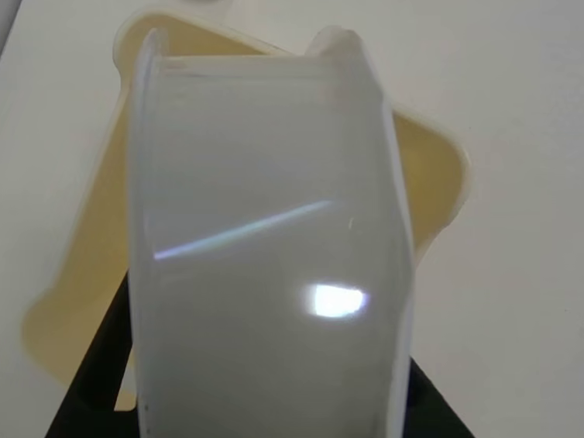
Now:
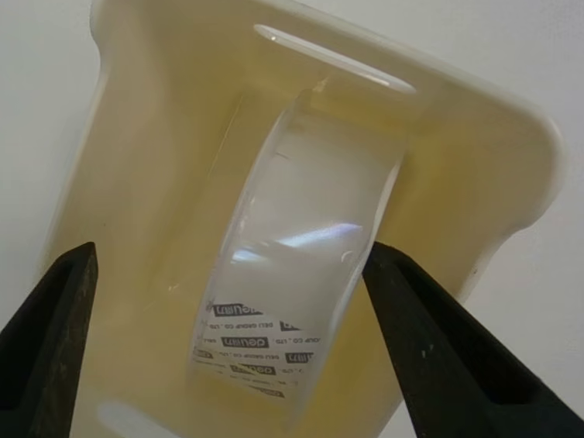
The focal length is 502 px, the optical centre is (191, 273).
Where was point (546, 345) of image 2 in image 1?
[541, 323]
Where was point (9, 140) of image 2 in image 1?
[52, 133]
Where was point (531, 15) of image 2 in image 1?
[528, 17]
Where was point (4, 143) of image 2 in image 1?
[47, 136]
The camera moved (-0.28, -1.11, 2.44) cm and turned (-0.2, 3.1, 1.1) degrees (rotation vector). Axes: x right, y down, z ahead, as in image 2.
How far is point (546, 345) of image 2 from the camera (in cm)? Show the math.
In image 1: (541, 323)
Lens distortion: small
Corrected for the turn = (541, 323) rotated by (0.2, -3.1, -1.1) degrees = (503, 313)
Parallax in x = 503 - 546 = -43 px
Pixels from centre = 503 - 191 = 312 px
Depth = (focal length × move right - pixels from centre × move ahead) / parallax = (502 × (-0.28) - 312 × 2.44) / (-43) = (-140.56 - 761.28) / (-43) = -901.84 / (-43) = 21.0 cm
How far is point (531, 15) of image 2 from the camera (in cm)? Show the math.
In image 1: (528, 17)
Lens distortion: small
Corrected for the turn = (528, 17) rotated by (0.2, -3.1, -1.1) degrees = (486, 17)
Parallax in x = 486 - 531 = -45 px
Pixels from centre = 486 - 191 = 295 px
Depth = (focal length × move right - pixels from centre × move ahead) / parallax = (502 × (-0.28) - 295 × 2.44) / (-45) = (-140.56 - 719.8) / (-45) = -860.36 / (-45) = 19.1 cm
